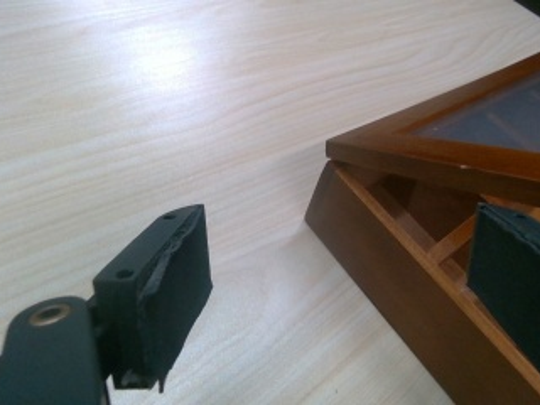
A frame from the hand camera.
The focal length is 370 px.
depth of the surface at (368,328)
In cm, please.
18.6 cm
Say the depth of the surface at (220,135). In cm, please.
25.2 cm
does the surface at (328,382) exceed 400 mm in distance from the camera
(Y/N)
N
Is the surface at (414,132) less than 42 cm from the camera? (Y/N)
Y
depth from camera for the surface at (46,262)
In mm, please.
185 mm
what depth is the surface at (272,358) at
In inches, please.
6.8 in
